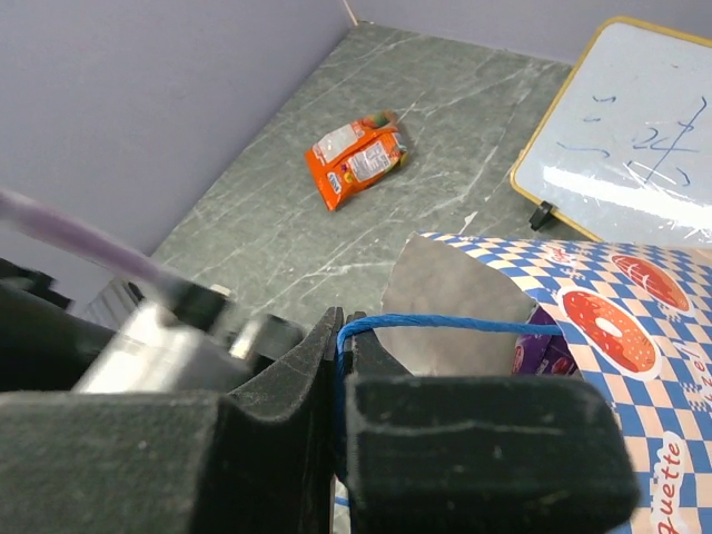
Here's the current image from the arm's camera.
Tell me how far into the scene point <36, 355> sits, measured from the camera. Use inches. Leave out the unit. 7.0
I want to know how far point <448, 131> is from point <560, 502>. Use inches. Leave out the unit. 27.1
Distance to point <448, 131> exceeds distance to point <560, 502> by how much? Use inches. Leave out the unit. 25.2
